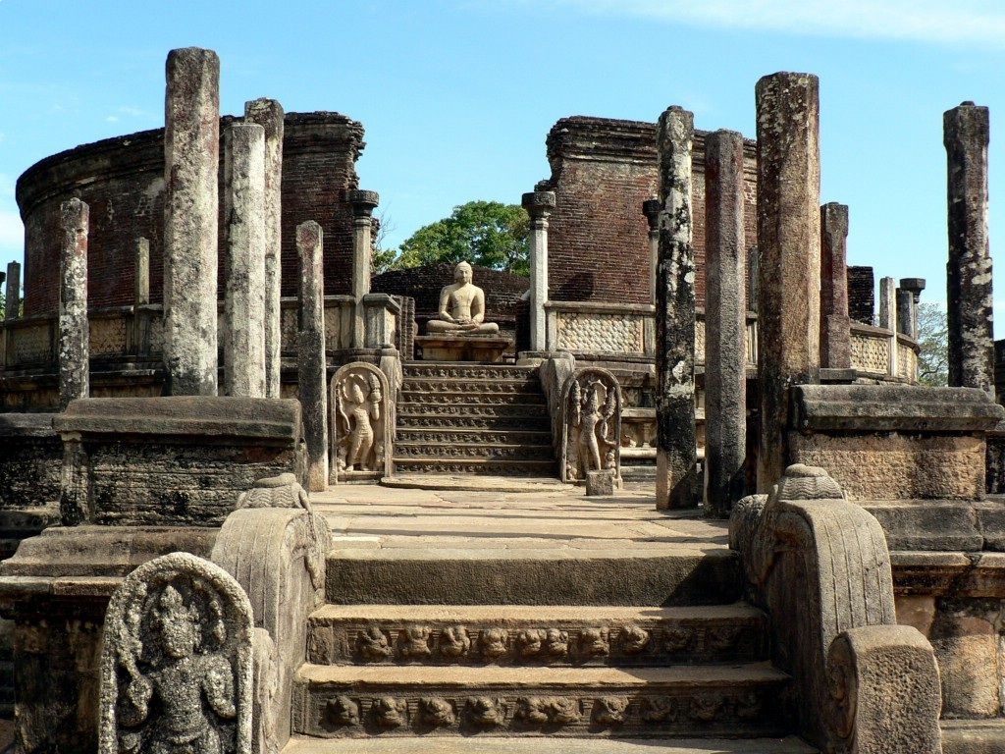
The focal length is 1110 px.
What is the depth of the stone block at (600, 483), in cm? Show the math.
Endpoints: (585, 483), (615, 483)
Physical size ≈ 30.4 cm
Size in pixels = 615 − 585 = 30 px
Distance = focal length × physical size ÷ size in pixels = 1110 × 30.4 ÷ 30 = 1124.8 cm
